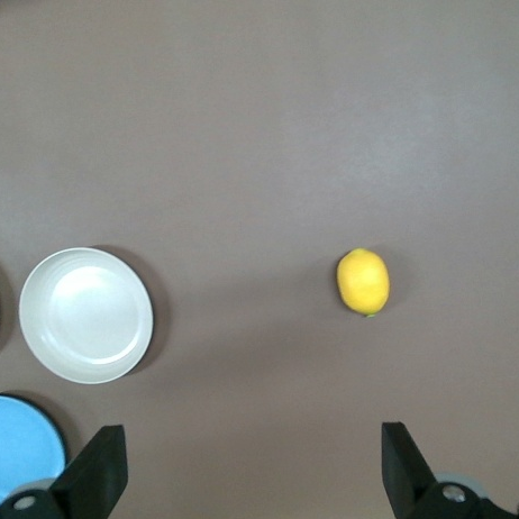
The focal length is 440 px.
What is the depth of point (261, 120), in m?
0.580
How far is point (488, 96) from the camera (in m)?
0.549
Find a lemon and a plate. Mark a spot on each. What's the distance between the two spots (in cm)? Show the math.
Lemon: at (362, 274), depth ≈ 54.1 cm
Plate: at (84, 309), depth ≈ 62.8 cm
Gap across the image ≈ 38.9 cm
Depth gap = 62.8 - 54.1 = 8.7 cm
Total distance = √(gap across the image² + depth gap²) = √(38.9² + 8.7²) = 39.9 cm
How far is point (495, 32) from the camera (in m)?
0.538
